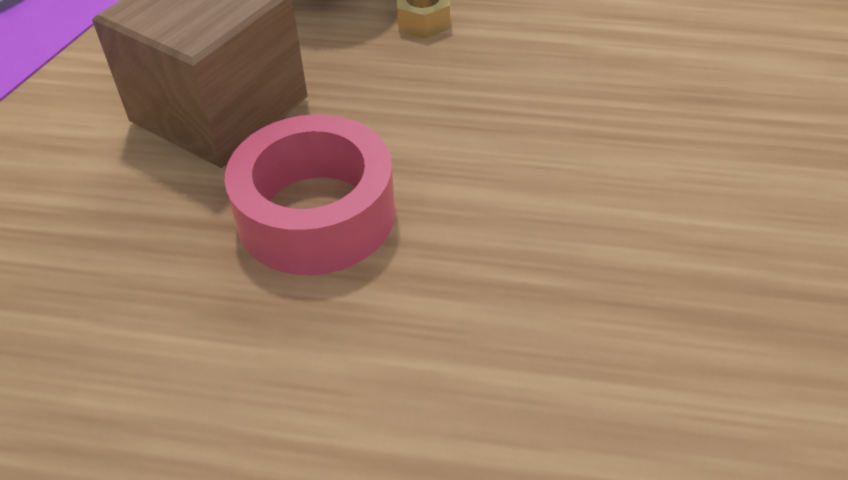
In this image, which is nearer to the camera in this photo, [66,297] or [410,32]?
[66,297]

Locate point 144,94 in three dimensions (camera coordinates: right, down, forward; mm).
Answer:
(-87, -45, 268)

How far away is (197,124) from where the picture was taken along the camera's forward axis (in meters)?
0.261

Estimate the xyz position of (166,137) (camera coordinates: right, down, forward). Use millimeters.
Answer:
(-83, -33, 278)

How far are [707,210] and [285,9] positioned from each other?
0.464 ft

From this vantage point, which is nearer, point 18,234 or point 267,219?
point 267,219

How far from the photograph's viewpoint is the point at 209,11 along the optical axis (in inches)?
10.07

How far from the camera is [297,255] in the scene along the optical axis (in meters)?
0.235

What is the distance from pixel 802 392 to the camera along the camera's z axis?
21.2 centimetres

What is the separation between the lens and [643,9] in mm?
325

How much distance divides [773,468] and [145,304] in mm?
166

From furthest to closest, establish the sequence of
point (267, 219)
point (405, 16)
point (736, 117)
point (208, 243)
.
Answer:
point (405, 16) > point (736, 117) > point (208, 243) > point (267, 219)

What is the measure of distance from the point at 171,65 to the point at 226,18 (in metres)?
0.022

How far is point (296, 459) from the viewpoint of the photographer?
20.4 centimetres

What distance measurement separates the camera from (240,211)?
9.17 inches

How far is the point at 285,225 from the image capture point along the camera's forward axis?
22.9 cm

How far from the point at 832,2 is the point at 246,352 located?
25.4 cm
